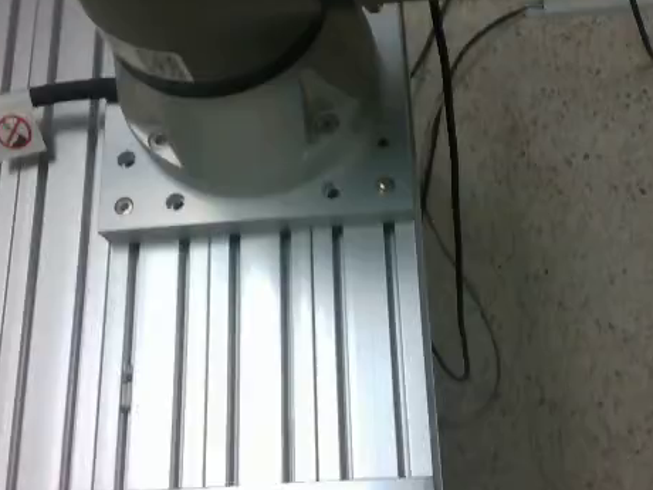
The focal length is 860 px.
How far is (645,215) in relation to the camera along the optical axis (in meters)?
1.292

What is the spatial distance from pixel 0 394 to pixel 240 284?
0.146 metres

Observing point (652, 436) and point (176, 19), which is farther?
point (652, 436)

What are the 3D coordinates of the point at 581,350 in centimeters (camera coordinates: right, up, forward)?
(36.4, -15.0, 124.0)

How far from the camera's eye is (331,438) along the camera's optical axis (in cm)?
46.2

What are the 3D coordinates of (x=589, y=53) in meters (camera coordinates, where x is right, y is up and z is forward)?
(0.424, 0.309, 1.388)

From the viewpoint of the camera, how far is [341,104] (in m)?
0.452

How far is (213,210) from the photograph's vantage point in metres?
0.485

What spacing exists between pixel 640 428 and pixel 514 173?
1.351 ft

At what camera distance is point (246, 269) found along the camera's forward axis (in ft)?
1.631

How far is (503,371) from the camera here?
1246 millimetres

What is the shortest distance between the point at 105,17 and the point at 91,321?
0.203m

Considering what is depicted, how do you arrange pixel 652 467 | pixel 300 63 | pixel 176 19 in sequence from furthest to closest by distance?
1. pixel 652 467
2. pixel 300 63
3. pixel 176 19

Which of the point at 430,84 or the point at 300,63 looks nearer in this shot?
the point at 300,63

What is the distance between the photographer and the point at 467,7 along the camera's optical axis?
1.451m

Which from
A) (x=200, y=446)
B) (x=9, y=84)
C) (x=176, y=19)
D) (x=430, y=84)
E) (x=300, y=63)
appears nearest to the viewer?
(x=176, y=19)

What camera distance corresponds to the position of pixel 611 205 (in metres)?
1.303

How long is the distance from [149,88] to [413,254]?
17.0cm

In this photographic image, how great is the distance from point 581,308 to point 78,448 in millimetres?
929

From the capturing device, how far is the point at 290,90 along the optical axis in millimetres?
413

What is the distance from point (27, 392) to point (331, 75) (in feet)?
0.803

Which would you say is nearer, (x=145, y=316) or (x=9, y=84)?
(x=145, y=316)

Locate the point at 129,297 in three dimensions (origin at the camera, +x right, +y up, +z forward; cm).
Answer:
(-11.3, -3.0, 50.3)
